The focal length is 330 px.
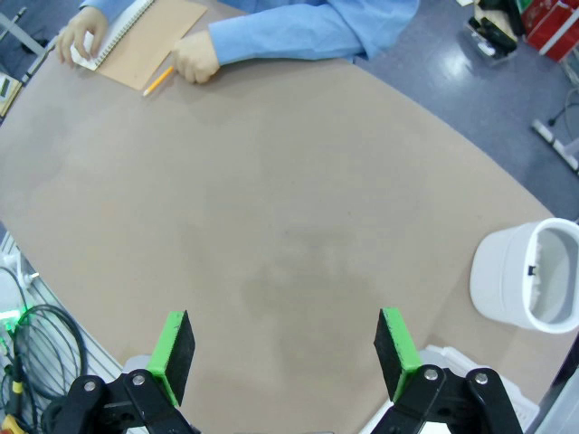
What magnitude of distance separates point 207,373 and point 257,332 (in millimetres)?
99

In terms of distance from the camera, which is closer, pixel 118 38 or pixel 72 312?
pixel 72 312

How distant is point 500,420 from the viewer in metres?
0.064

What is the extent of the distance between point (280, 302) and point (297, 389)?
127 mm

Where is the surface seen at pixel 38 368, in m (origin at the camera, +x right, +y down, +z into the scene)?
(-0.618, 0.353, 0.576)

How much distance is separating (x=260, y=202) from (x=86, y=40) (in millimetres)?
537

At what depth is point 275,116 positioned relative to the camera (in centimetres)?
47.1

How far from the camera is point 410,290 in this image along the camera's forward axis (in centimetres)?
42.7

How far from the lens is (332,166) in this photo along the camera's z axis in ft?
1.496

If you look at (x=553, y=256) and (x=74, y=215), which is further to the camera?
(x=74, y=215)

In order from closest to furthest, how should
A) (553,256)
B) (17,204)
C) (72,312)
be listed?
(553,256) < (72,312) < (17,204)

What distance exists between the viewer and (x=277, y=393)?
0.418m

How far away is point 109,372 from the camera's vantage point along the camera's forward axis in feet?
1.861

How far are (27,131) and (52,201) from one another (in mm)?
196

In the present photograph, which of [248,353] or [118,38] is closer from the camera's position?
[248,353]

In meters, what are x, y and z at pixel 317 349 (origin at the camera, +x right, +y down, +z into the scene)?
(0.037, 0.170, 0.424)

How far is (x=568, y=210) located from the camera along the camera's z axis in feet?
4.288

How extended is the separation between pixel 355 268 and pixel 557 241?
29.5cm

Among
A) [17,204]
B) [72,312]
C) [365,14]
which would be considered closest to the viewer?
[365,14]

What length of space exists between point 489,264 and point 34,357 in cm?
95.1

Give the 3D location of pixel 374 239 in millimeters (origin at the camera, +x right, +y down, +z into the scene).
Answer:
(114, 20, 440)

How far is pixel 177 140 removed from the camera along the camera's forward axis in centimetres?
47.5

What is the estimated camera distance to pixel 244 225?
0.452 meters
